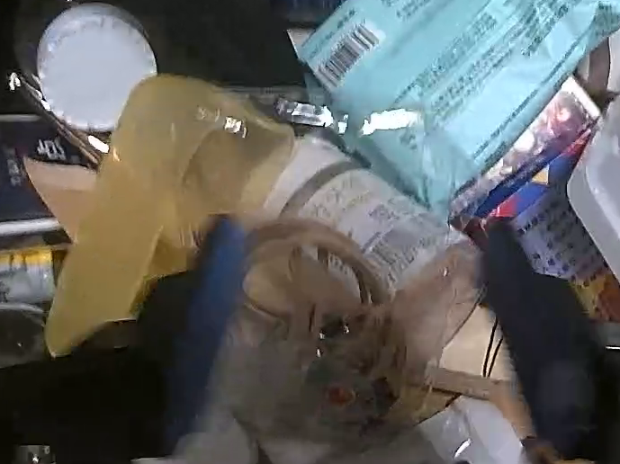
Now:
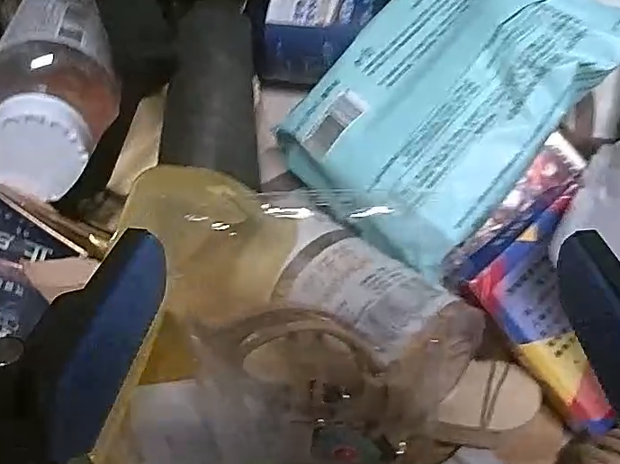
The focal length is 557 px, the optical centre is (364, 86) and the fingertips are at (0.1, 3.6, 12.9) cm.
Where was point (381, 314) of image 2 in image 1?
[389, 246]
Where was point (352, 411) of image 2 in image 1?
[351, 346]
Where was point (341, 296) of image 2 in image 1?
[347, 225]
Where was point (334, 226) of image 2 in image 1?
[342, 157]
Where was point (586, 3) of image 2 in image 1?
out of view
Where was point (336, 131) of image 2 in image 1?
[350, 60]
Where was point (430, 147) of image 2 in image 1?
[446, 79]
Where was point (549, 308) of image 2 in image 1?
[559, 256]
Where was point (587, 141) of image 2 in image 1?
[600, 92]
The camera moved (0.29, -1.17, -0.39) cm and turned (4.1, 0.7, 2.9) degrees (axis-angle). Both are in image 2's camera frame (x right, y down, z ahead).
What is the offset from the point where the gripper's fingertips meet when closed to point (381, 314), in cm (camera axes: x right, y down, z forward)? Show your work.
Same point in image 1: (389, 246)
Lens distortion: too large to triangulate
Depth ≈ 16.0 cm
Right of the camera ≈ 0.5 cm
Down from the camera ≈ 7.0 cm
From the fingertips = (right, down, depth) - fingertips = (0.5, 7.0, 16.0) - (0.1, 3.6, 12.9) = (0.4, 3.4, 3.1) cm
Between the fingers? no
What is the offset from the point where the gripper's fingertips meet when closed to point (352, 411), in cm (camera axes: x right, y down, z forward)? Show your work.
Same point in image 1: (351, 346)
Lens distortion: too large to triangulate
Depth ≈ 14.2 cm
Right of the camera ≈ -0.4 cm
Down from the camera ≈ 9.5 cm
From the fingertips = (right, down, depth) - fingertips = (-0.4, 9.5, 14.2) - (0.1, 3.6, 12.9) = (-0.5, 5.9, 1.3) cm
Between the fingers? no
